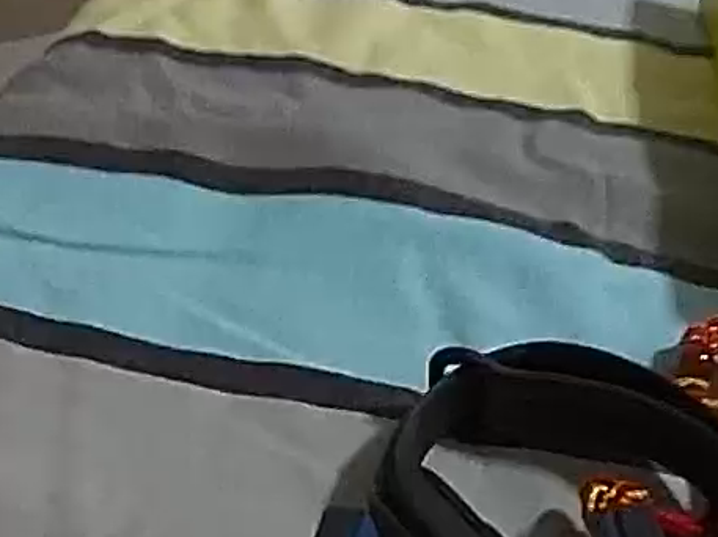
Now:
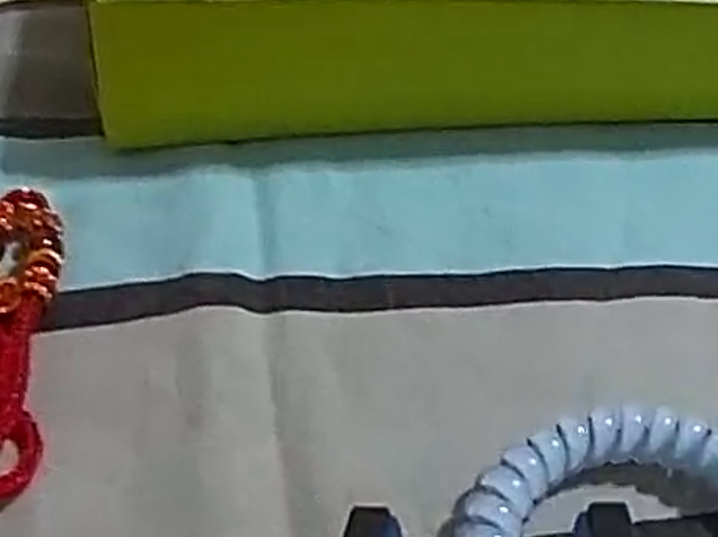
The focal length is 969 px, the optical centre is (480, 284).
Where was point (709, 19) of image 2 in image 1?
out of view
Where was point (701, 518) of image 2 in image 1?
out of view
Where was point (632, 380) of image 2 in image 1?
out of view
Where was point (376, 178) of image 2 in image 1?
out of view
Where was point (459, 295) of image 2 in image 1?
out of view
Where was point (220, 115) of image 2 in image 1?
out of view
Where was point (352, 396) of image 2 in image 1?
out of view
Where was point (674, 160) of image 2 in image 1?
out of view
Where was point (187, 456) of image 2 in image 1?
out of view
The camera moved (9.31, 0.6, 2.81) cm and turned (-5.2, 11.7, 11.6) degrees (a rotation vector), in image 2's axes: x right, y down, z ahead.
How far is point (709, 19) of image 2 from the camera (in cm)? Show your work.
Same point in image 1: out of view, so can't triangulate
Estimated depth ≈ 18.6 cm
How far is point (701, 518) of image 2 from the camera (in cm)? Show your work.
Same point in image 1: out of view, so can't triangulate
Estimated depth ≈ 14.2 cm
